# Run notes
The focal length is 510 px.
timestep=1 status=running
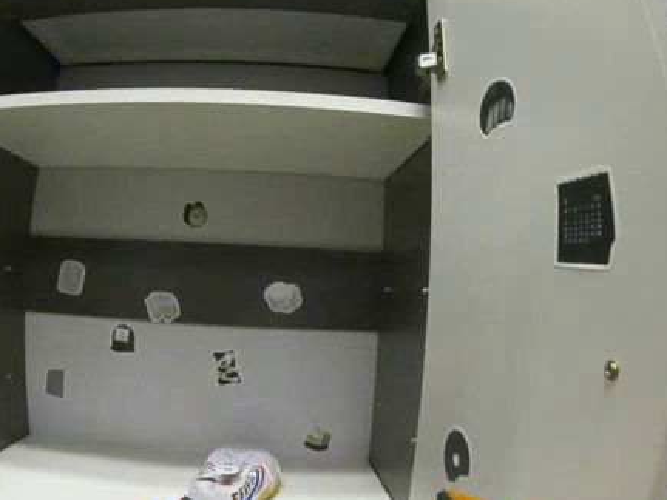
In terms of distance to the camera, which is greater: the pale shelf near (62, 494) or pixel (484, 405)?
pale shelf near (62, 494)
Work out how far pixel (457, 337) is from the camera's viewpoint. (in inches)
12.5
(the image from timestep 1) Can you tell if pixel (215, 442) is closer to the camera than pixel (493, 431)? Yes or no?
no
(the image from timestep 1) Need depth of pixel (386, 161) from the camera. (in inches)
22.8
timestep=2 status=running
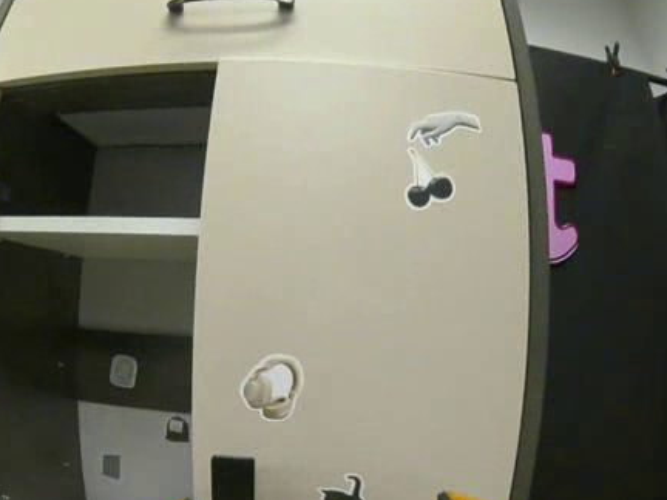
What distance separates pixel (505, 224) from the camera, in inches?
14.3
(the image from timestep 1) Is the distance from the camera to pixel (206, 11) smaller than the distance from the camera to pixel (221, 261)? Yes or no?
yes
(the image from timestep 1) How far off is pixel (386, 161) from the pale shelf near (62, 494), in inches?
22.7
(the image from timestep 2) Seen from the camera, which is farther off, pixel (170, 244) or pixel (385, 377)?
pixel (170, 244)
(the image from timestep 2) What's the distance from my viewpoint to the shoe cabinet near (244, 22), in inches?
16.1
